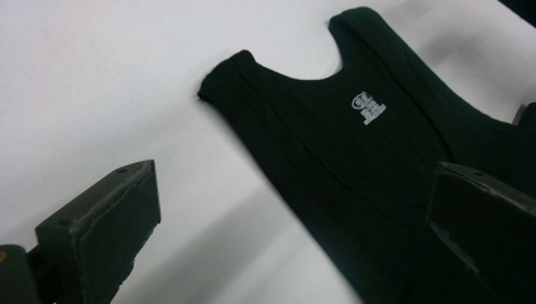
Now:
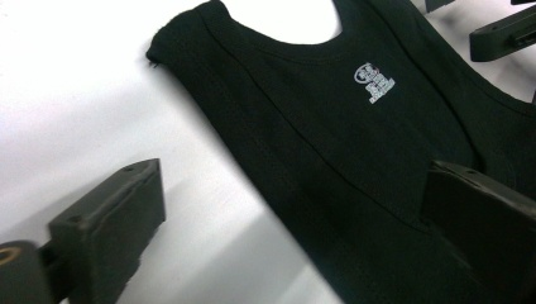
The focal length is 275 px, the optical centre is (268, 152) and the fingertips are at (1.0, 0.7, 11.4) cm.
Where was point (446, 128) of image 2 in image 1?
[429, 144]
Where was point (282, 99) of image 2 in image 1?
[294, 123]
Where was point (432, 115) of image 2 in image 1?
[417, 134]
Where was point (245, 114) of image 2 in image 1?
[268, 135]
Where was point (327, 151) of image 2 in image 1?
[328, 162]
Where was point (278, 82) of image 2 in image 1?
[291, 111]
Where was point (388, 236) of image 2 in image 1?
[374, 225]
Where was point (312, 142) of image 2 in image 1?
[317, 155]
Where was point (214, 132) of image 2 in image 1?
[246, 149]
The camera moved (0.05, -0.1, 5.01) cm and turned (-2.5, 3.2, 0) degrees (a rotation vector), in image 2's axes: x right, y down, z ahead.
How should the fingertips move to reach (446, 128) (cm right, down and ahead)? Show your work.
Match in image 1: (429, 144)
Lens distortion: small
Corrected for the turn = (429, 144) rotated by (2.5, -3.2, 0) degrees = (409, 132)
Parallax in x = 409 - 446 = -37 px
Pixels from centre = 409 - 268 = 141 px
Depth = (focal length * move right - pixels from centre * move ahead) / parallax = (275 * 0.05 - 141 * 5.01) / (-37) = (13.75 - 706.41) / (-37) = -692.66 / (-37) = 18.7 cm
Right of the camera ≈ 12.3 cm
Down from the camera ≈ -1.6 cm
From the fingertips = (right, down, depth) - fingertips = (12.3, -1.6, 18.7) - (1.0, 0.7, 11.4) = (11.3, -2.3, 7.3) cm
Between the fingers? no
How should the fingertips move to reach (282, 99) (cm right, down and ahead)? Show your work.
Match in image 1: (294, 123)
Lens distortion: small
Corrected for the turn = (294, 123) rotated by (2.5, -3.2, 0) degrees = (279, 111)
Parallax in y = 111 - 99 = 12 px
Pixels from centre = 111 - 152 = -41 px
Depth = (focal length * move down - pixels from centre * move ahead) / parallax = (275 * (-0.1) - (-41) * 5.01) / 12 = (-27.5 - (-205.41)) / 12 = 177.91 / 12 = 14.8 cm
Right of the camera = (x - centre x) * depth / focal length = (282 - 268) * 14.8 / 275 = 0.8 cm
Down from the camera = (y - centre y) * depth / focal length = (99 - 152) * 14.8 / 275 = -2.9 cm
From the fingertips = (right, down, depth) - fingertips = (0.8, -2.9, 14.8) - (1.0, 0.7, 11.4) = (-0.2, -3.6, 3.4) cm
Between the fingers? no
